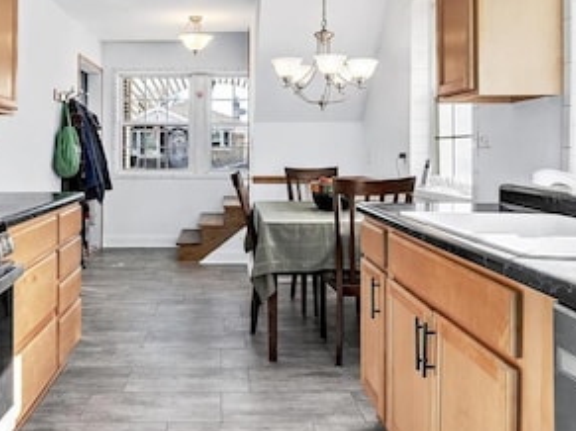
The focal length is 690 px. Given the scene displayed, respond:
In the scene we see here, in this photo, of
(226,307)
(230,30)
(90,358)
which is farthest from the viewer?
(230,30)

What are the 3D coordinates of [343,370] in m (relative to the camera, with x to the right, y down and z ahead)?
(0.26, 0.77, 3.57)

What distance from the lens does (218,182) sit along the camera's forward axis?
7.72 m

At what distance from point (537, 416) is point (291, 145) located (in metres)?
5.18

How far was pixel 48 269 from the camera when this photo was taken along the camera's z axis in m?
2.88

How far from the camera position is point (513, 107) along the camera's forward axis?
10.0 feet

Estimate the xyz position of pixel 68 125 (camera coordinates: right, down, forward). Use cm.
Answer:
(-202, -83, 608)

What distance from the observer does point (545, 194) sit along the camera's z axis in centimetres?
263

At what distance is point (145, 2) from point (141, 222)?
8.88ft

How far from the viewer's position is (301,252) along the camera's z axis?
375cm

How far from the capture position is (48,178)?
5.80 metres

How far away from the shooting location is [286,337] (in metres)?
4.15

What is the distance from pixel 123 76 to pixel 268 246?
15.5 feet

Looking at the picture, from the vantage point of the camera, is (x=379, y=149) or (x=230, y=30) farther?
(x=230, y=30)

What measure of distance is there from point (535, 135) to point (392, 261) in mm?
903

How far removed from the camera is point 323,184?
4.50 m

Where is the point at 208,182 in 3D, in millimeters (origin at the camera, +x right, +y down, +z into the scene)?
(-913, -376, 7723)

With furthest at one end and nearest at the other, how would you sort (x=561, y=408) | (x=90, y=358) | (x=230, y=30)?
(x=230, y=30), (x=90, y=358), (x=561, y=408)

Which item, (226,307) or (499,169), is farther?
(226,307)

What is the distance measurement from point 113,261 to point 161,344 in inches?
116

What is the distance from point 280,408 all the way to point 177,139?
5210mm

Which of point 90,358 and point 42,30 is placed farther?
point 42,30

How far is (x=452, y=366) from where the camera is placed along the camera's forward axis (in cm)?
183
